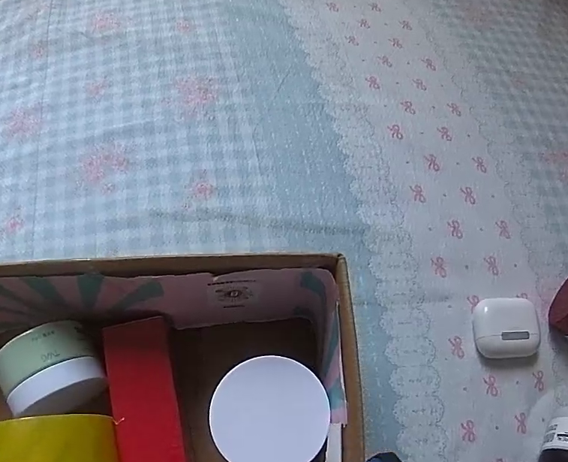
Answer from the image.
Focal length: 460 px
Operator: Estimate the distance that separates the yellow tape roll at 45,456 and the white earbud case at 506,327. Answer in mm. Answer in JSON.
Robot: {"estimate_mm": 317}
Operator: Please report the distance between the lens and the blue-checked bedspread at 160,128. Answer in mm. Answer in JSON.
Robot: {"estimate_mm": 387}
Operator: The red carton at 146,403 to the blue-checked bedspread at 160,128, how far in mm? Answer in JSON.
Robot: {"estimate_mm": 237}
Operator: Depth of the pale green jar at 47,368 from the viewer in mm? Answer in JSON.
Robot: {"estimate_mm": 233}
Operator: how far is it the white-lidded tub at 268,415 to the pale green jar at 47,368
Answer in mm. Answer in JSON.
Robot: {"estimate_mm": 133}
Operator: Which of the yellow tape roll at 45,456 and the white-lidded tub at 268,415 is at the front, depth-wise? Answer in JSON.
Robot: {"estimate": "yellow tape roll"}
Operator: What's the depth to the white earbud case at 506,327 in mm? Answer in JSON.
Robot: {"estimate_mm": 310}
